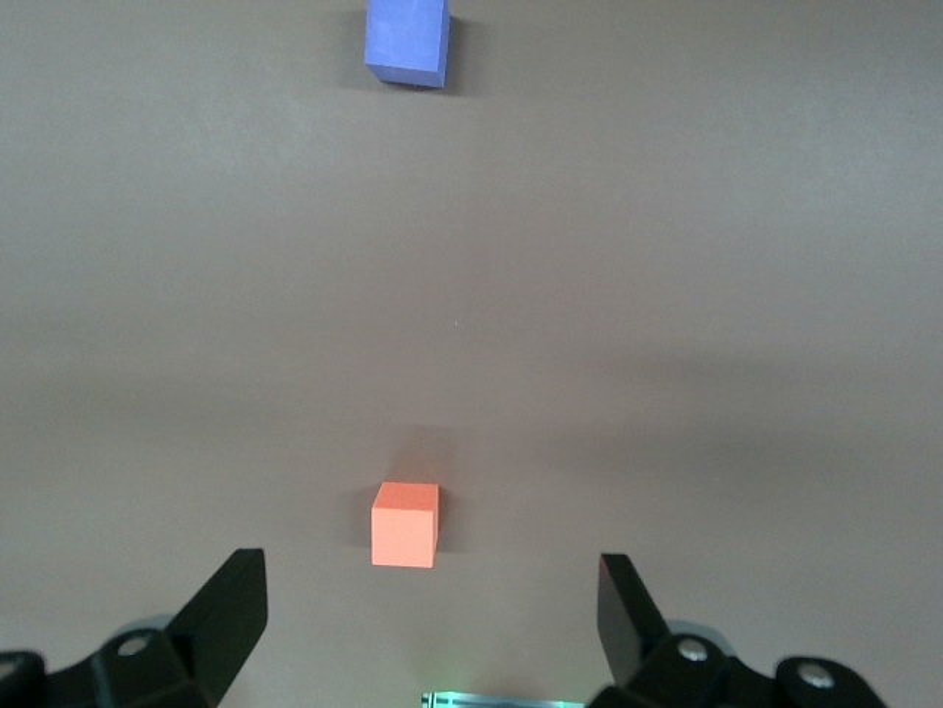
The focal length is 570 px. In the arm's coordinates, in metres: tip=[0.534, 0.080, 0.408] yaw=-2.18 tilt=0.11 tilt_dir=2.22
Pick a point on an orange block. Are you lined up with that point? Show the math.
Orange block: pixel (404, 515)
Where the gripper would land: (473, 325)
Gap right in the picture ≈ -0.070 m
Gap up in the picture ≈ -0.179 m
Picture right, in the arm's axes = (cos(yaw), sin(yaw)) = (cos(-2.18), sin(-2.18)) = (-0.572, -0.820)
Picture up, in the arm's axes = (-sin(yaw), cos(yaw)) = (0.820, -0.572)
Move = gap right × picture right + gap up × picture up = -0.070 × (-0.572, -0.820) + (-0.179) × (0.820, -0.572) = (-0.107, 0.160) m
Target = tip + move = (0.534, 0.080) + (-0.107, 0.160) = (0.427, 0.240) m
Length of the move = √((-0.107)² + 0.160²) = 0.192 m
Lined up (within 0.02 m)? 0.192 ≥ 0.02, so no
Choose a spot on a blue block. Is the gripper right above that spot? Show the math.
Blue block: pixel (407, 30)
Where the gripper would land: (473, 325)
Gap right in the picture ≈ -0.047 m
Gap up in the picture ≈ 0.248 m
Picture right, in the arm's axes = (cos(yaw), sin(yaw)) = (cos(-2.18), sin(-2.18)) = (-0.572, -0.820)
Picture up, in the arm's axes = (-sin(yaw), cos(yaw)) = (0.820, -0.572)
Move = gap right × picture right + gap up × picture up = -0.047 × (-0.572, -0.820) + 0.248 × (0.820, -0.572) = (0.230, -0.103) m
Target = tip + move = (0.534, 0.080) + (0.230, -0.103) = (0.764, -0.023) m
Length of the move = √(0.230² + (-0.103)²) = 0.252 m
Lined up (within 0.02 m)? 0.252 ≥ 0.02, so no
